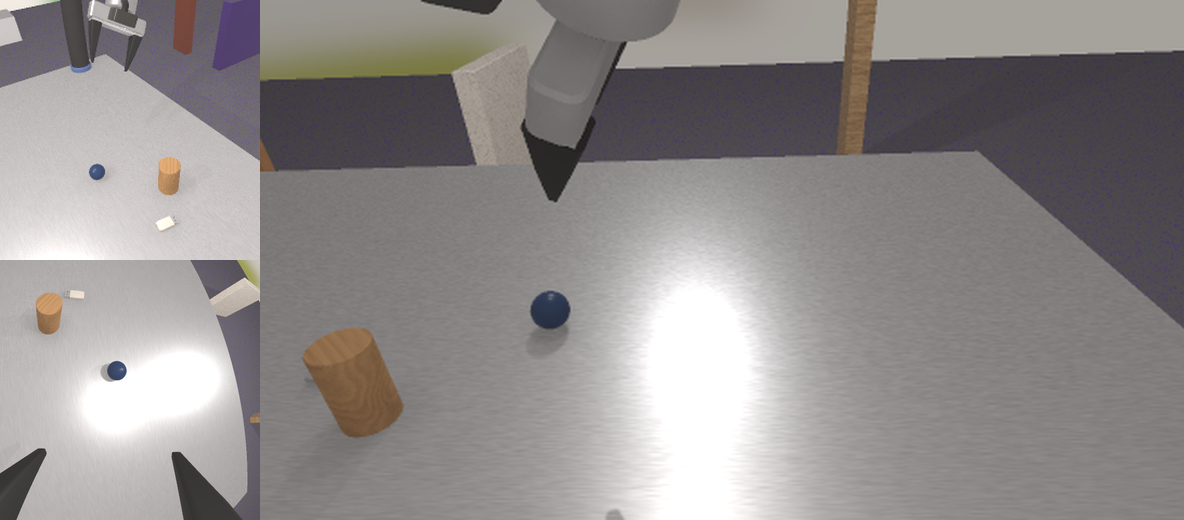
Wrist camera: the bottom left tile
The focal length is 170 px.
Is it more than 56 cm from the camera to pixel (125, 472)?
No
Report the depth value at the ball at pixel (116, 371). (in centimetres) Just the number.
31.7
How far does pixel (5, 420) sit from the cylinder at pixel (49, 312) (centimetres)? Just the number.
20.9
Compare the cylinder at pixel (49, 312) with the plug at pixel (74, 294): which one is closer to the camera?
cylinder
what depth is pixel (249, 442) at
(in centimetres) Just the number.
167.1
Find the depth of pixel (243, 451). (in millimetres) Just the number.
541
